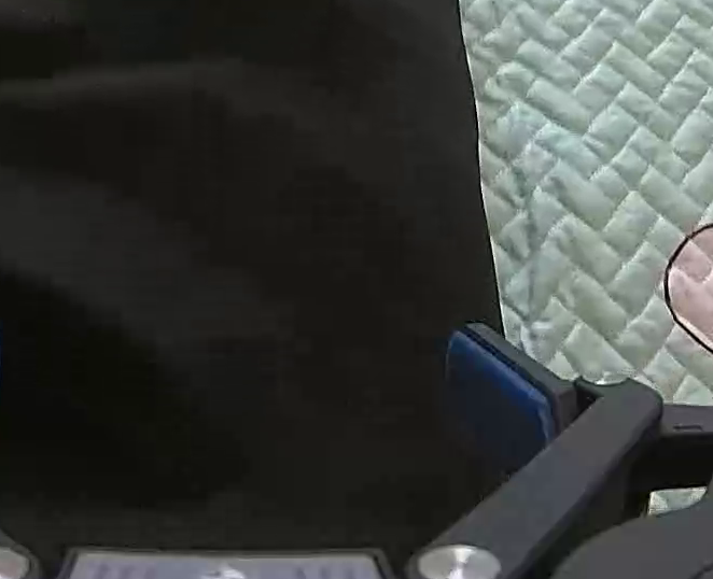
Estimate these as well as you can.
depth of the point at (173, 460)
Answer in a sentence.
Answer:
The camera is 26.1 cm from the point at (173, 460).
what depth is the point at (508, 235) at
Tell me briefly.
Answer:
Roughly 33.1 cm from the viewpoint.
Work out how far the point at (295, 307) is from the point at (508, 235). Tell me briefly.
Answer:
Roughly 10.2 cm in a straight line.
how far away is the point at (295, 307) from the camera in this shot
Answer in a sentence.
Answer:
It's 28.0 cm away.
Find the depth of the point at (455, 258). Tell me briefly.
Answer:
29.6 cm or so.
